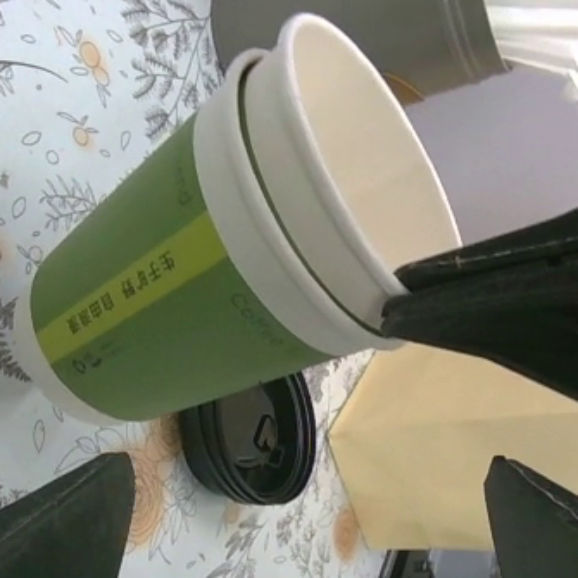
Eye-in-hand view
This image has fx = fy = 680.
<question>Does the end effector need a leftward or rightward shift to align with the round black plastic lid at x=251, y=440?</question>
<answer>Left.</answer>
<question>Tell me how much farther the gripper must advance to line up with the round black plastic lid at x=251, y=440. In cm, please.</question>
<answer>About 12.7 cm.</answer>
